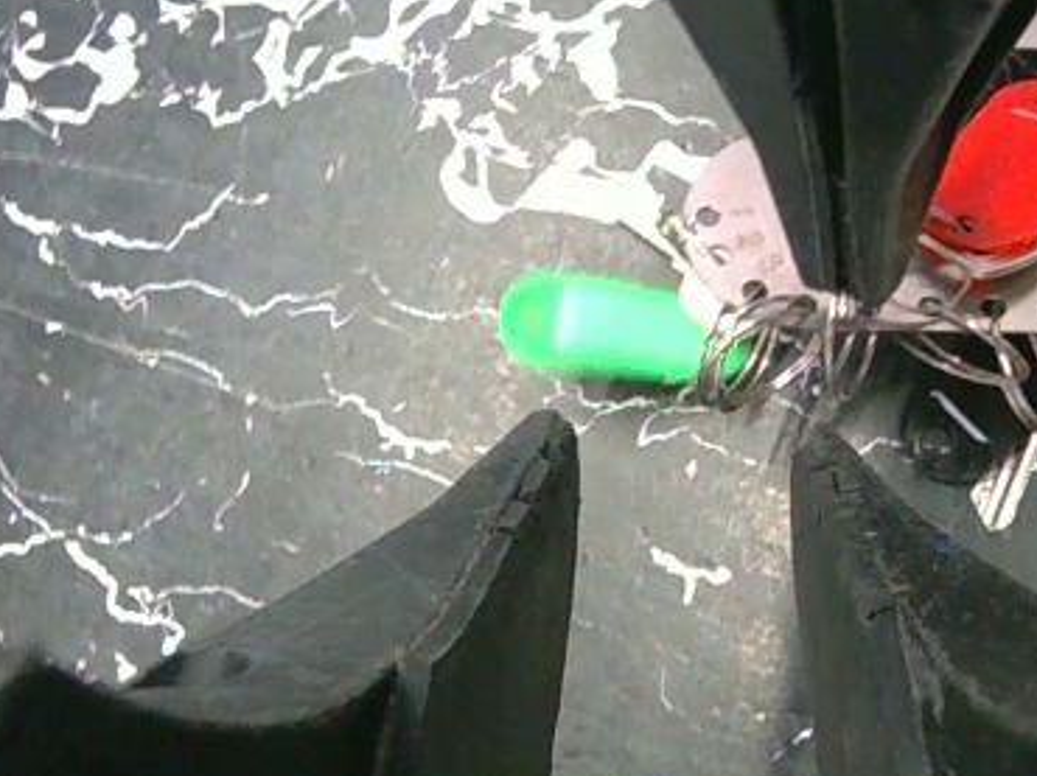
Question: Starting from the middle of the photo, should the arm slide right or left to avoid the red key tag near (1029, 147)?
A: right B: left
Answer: B

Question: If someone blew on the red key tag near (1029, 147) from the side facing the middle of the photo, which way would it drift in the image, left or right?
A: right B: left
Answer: A

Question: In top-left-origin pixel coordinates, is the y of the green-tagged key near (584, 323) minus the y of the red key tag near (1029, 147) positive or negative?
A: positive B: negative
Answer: A

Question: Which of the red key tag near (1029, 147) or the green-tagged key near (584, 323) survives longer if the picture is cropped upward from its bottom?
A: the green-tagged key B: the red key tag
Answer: B

